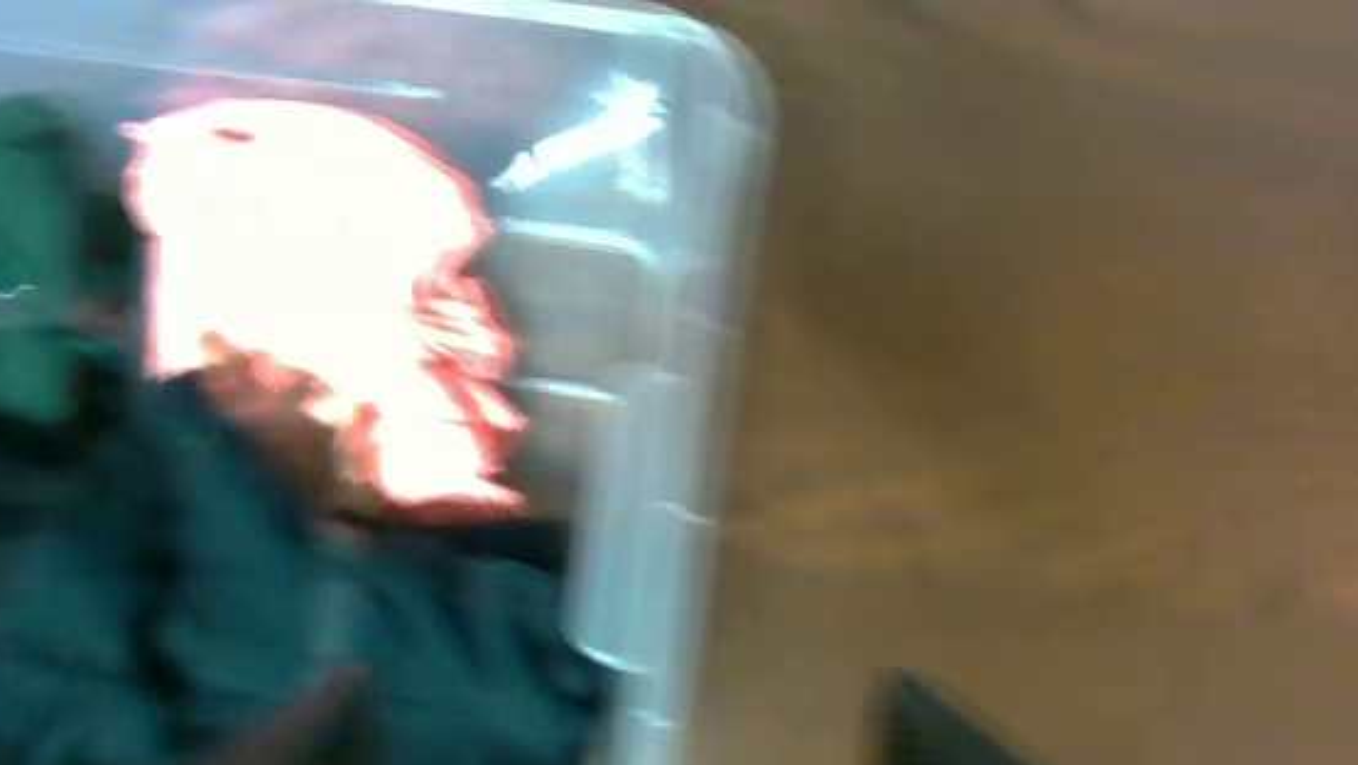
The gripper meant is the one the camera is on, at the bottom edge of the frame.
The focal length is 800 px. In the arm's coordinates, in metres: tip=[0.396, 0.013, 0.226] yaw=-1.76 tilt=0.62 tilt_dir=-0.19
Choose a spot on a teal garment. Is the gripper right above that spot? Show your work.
Teal garment: pixel (182, 611)
Where the gripper would land: (621, 648)
Offset right in the picture: about -0.139 m
Offset up in the picture: about 0.009 m
Picture right, in the arm's axes = (cos(yaw), sin(yaw)) = (cos(-1.76), sin(-1.76)) = (-0.188, -0.982)
Picture up, in the arm's axes = (-sin(yaw), cos(yaw)) = (0.982, -0.188)
Move = offset right * picture right + offset up * picture up = -0.139 * (-0.188, -0.982) + 0.009 * (0.982, -0.188) = (0.035, 0.135) m
New position = tip + move = (0.396, 0.013) + (0.035, 0.135) = (0.431, 0.148) m
Length of the move = sqrt(0.035^2 + 0.135^2) = 0.139 m
Lined up (within 0.02 m)? 0.139 >= 0.02, so no
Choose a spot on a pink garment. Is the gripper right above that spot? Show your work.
Pink garment: pixel (314, 224)
Where the gripper would land: (621, 648)
Offset right in the picture: about -0.107 m
Offset up in the picture: about 0.140 m
Picture right, in the arm's axes = (cos(yaw), sin(yaw)) = (cos(-1.76), sin(-1.76)) = (-0.188, -0.982)
Picture up, in the arm's axes = (-sin(yaw), cos(yaw)) = (0.982, -0.188)
Move = offset right * picture right + offset up * picture up = -0.107 * (-0.188, -0.982) + 0.140 * (0.982, -0.188) = (0.158, 0.079) m
New position = tip + move = (0.396, 0.013) + (0.158, 0.079) = (0.554, 0.092) m
Length of the move = sqrt(0.158^2 + 0.079^2) = 0.177 m
Lined up (within 0.02 m)? 0.177 >= 0.02, so no
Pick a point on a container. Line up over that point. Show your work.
Container: pixel (591, 101)
Where the gripper would land: (621, 648)
Offset right in the picture: about -0.015 m
Offset up in the picture: about 0.236 m
Picture right, in the arm's axes = (cos(yaw), sin(yaw)) = (cos(-1.76), sin(-1.76)) = (-0.188, -0.982)
Picture up, in the arm's axes = (-sin(yaw), cos(yaw)) = (0.982, -0.188)
Move = offset right * picture right + offset up * picture up = -0.015 * (-0.188, -0.982) + 0.236 * (0.982, -0.188) = (0.235, -0.030) m
New position = tip + move = (0.396, 0.013) + (0.235, -0.030) = (0.631, -0.017) m
Length of the move = sqrt(0.235^2 + (-0.030)^2) = 0.237 m
Lined up before the move (within 0.02 m)? 0.237 >= 0.02, so no
